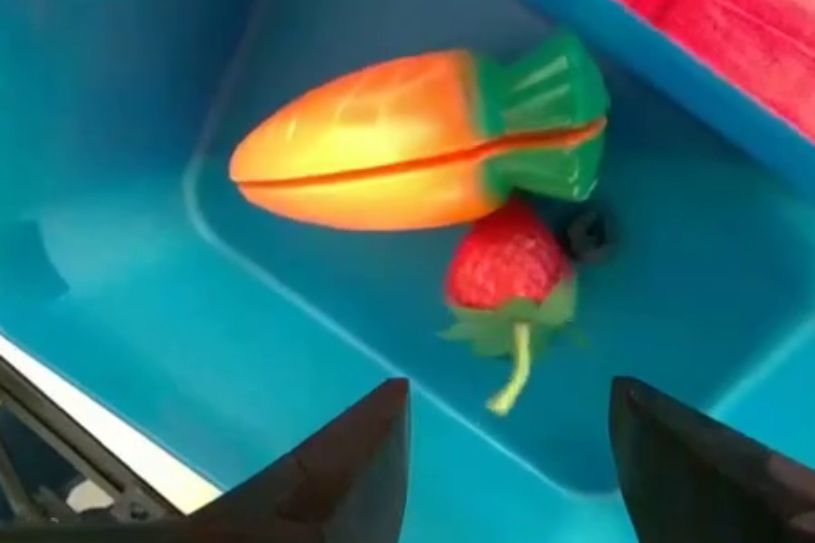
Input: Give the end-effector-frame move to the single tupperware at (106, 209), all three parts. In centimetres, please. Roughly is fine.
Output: left: 11, up: 2, forward: 6
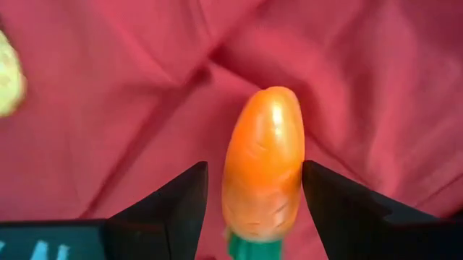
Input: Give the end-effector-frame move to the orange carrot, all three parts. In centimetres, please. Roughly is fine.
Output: right: 0, up: 1, back: 1
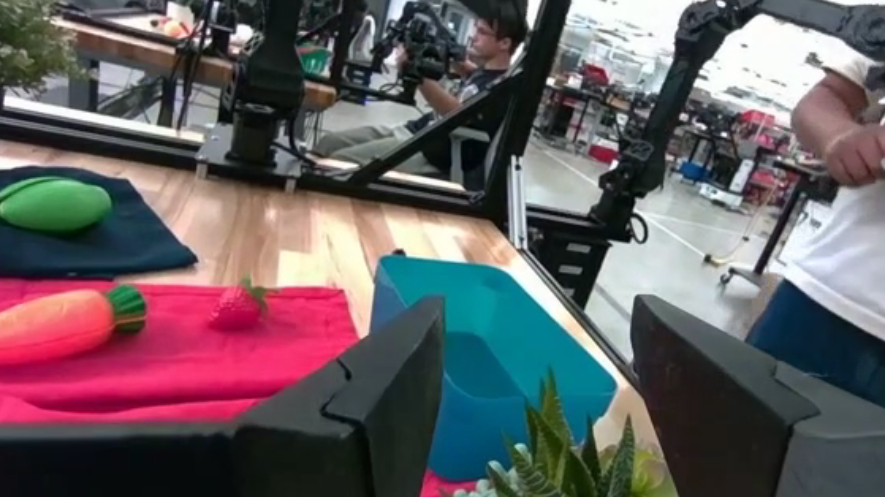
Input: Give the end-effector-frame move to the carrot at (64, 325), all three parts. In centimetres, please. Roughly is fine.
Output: left: 27, down: 10, forward: 17
